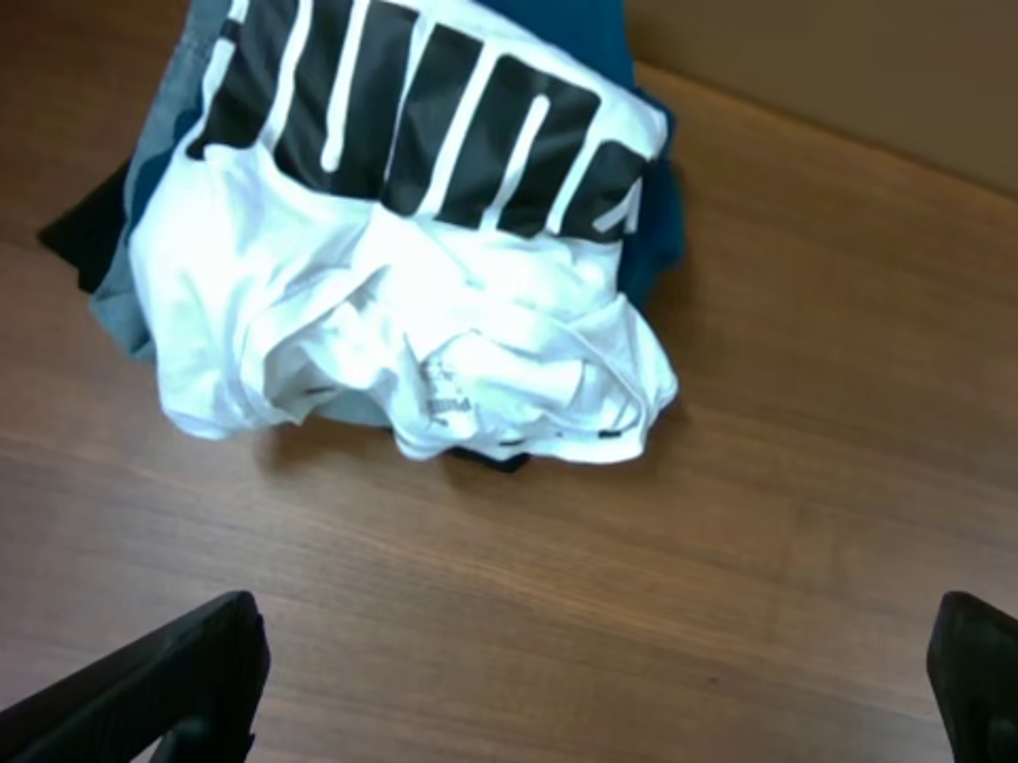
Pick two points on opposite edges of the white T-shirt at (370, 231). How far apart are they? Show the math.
Real size: about 21.8 cm
Endpoints: (136, 231), (628, 231)
Apparent size = 628 - 136 = 492 px
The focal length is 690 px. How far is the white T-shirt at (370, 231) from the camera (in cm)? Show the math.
Distance from the camera = focal length * real size / apparent size = 690 * 21.8 / 492 = 30.6 cm
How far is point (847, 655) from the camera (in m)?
0.398
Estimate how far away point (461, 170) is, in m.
0.300
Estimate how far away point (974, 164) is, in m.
0.506
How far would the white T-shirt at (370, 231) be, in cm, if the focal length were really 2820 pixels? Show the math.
Distance from the camera = focal length * real size / apparent size = 2820 * 21.8 / 492 = 125.0 cm
